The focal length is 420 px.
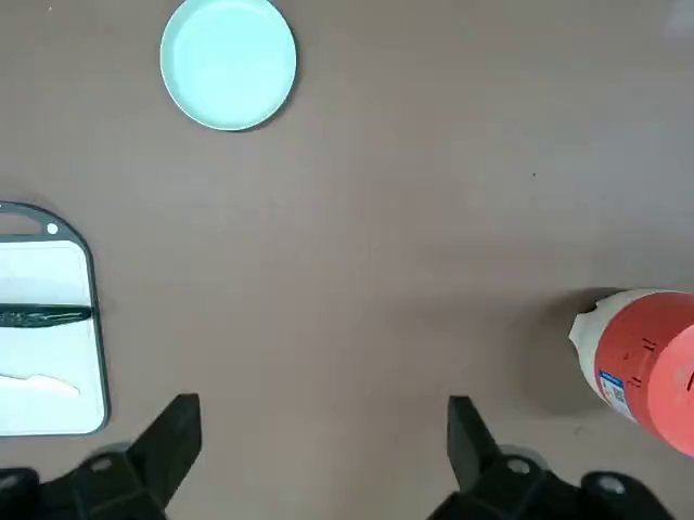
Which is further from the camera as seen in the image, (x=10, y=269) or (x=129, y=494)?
(x=10, y=269)

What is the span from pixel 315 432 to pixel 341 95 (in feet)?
1.649

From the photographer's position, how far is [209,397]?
2.126 feet

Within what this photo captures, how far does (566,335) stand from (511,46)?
0.420m

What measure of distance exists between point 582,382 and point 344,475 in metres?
0.394

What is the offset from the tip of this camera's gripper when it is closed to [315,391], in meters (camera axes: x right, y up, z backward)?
(-0.043, -0.142, -0.487)

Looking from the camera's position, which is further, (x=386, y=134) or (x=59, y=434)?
(x=59, y=434)

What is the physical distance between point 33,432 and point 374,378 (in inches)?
21.47

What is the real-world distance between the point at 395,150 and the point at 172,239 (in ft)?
1.139

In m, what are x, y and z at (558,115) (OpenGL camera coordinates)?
(0.291, 0.209, -0.579)

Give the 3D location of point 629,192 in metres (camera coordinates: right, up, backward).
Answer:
(0.398, 0.105, -0.591)

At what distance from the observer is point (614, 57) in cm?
56.7

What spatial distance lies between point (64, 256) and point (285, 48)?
44.0 centimetres

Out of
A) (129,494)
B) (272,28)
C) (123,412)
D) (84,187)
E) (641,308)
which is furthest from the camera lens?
(123,412)

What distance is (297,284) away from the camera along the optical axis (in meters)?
0.620

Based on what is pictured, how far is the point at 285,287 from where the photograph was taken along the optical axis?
2.039ft

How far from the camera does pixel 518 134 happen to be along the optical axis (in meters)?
0.584

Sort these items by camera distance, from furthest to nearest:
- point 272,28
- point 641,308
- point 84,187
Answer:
point 84,187 → point 272,28 → point 641,308

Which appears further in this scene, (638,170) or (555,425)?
(555,425)

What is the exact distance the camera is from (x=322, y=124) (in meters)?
0.588

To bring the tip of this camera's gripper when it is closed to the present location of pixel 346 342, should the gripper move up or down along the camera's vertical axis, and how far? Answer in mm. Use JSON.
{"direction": "down", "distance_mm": 65}

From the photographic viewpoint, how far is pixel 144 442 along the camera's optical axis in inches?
4.29

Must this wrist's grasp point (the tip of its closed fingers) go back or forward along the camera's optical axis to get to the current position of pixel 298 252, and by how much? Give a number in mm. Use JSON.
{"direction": "forward", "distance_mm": 458}

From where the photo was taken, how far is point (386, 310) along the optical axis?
0.623 meters

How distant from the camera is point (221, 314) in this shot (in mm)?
629

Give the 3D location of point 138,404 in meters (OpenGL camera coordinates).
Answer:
(-0.329, -0.217, -0.653)

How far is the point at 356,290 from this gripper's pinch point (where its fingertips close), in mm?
464
